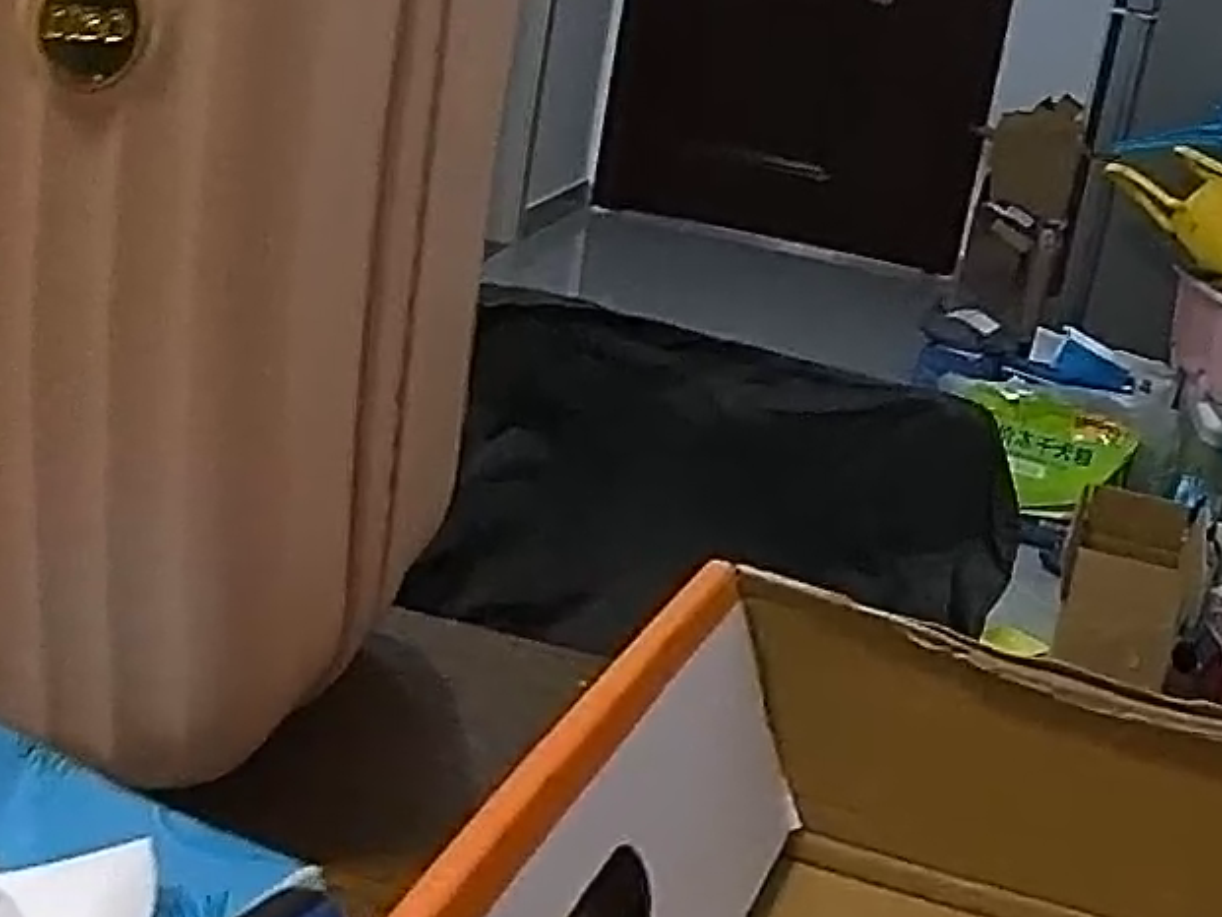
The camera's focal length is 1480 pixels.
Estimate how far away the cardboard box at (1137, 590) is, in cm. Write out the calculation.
Real size ≈ 18.6 cm
Opposite edges: (1063, 571), (1194, 606)
Size in the image = √((1194 − 1063)² + (606 − 571)²) = 136 px
Depth = focal length × real size ÷ size in the image = 1480 × 18.6 ÷ 136 = 202.4 cm
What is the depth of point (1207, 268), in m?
2.443
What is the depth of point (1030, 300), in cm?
337.3
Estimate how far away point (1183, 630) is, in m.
2.112
